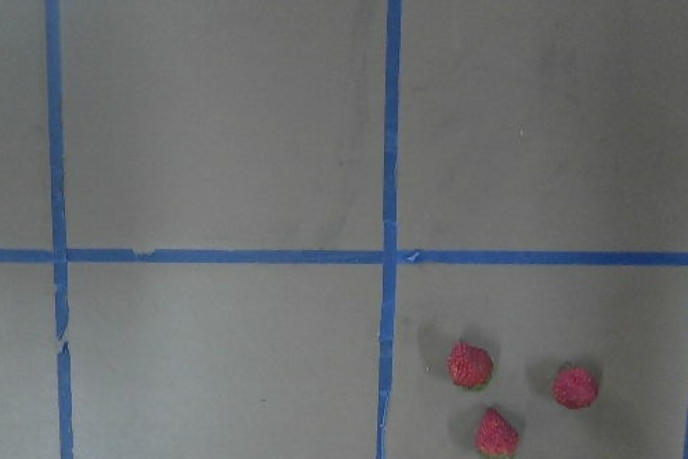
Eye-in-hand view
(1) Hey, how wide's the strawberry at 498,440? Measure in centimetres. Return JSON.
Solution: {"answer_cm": 3.2}
